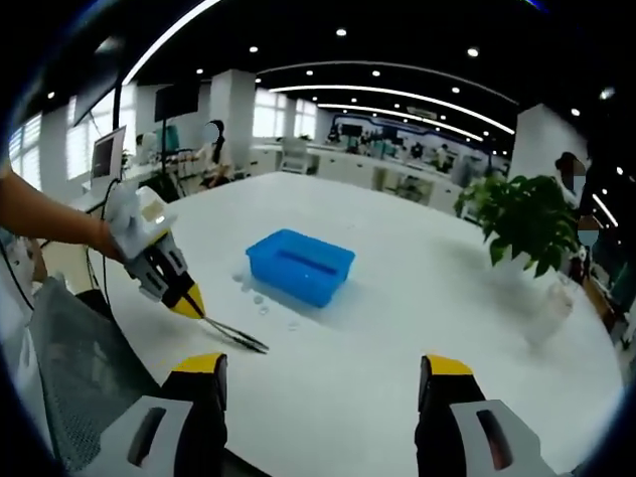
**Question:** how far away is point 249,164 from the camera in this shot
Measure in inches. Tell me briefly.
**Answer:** Point 249,164 is at a depth of 132.7in.

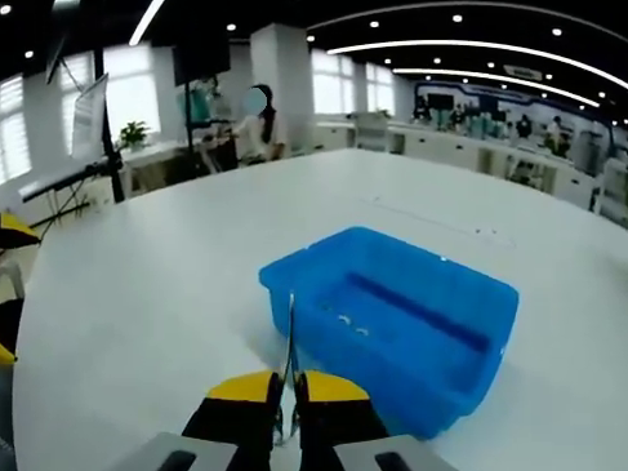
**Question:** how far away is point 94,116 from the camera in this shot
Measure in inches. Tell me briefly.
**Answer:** Point 94,116 is at a depth of 19.7in.

